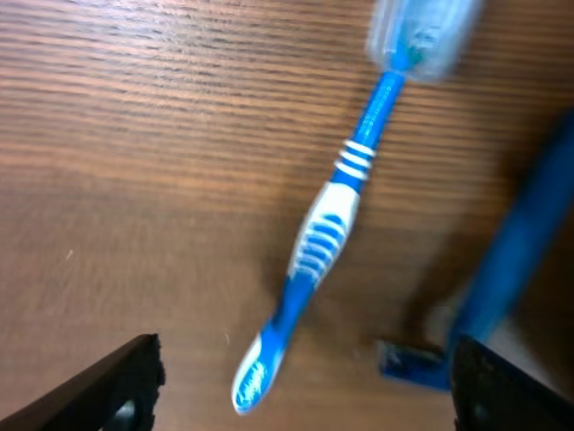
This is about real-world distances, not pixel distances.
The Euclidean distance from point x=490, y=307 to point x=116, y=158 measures 13.3 centimeters.
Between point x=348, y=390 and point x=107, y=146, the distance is 13.8 centimeters.
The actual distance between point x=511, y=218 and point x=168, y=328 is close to 13.5 centimeters.
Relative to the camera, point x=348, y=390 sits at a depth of 17.0 centimeters.
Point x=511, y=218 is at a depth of 12.0 centimeters.
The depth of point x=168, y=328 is 16.2 centimeters.
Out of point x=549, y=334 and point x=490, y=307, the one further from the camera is point x=549, y=334.
